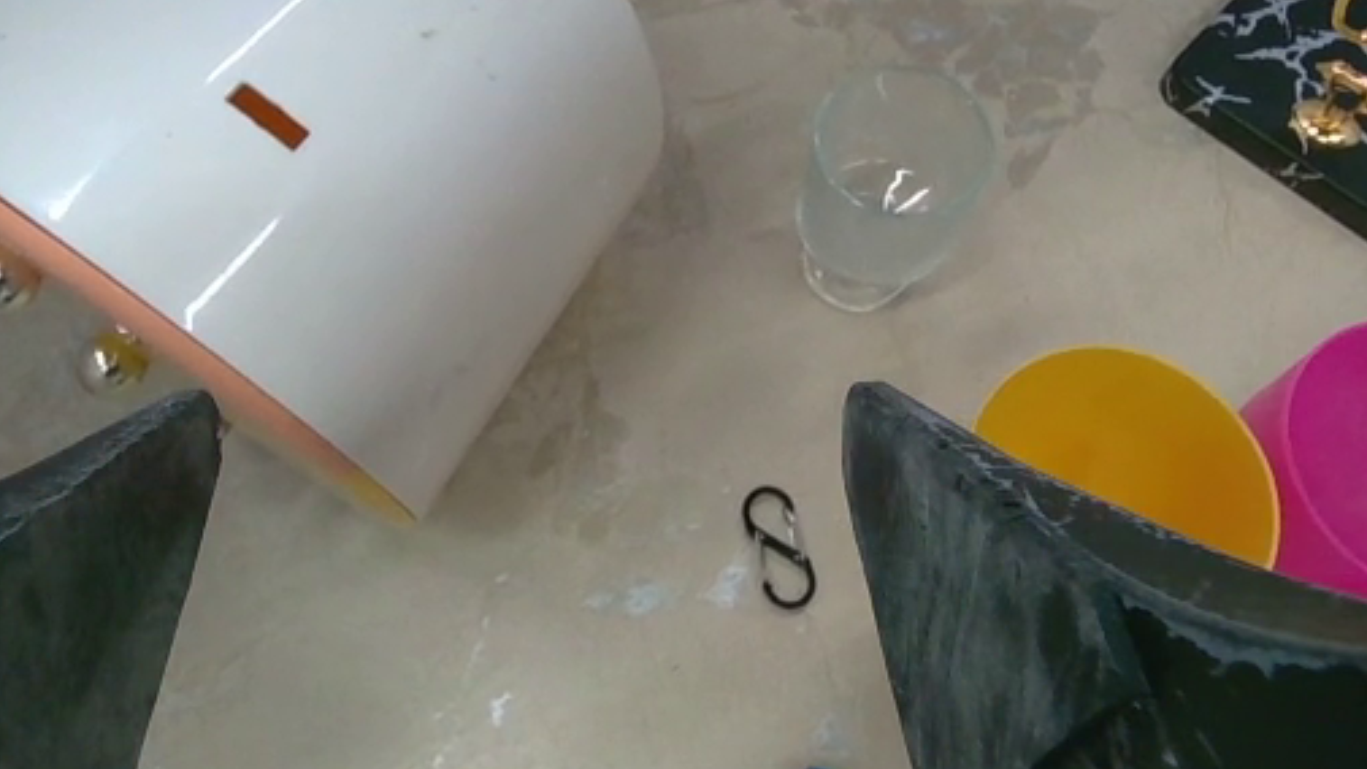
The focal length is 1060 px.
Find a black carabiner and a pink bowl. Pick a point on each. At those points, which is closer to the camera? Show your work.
Black carabiner: at (772, 542), depth ≈ 44.6 cm
Pink bowl: at (1343, 426), depth ≈ 33.9 cm
Compare the depths: 33.9 < 44.6
Answer: pink bowl
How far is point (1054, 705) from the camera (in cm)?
8.4
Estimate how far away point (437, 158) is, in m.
0.299
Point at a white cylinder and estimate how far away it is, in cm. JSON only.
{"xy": [285, 74], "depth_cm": 27.9}
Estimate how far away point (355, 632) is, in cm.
45.0
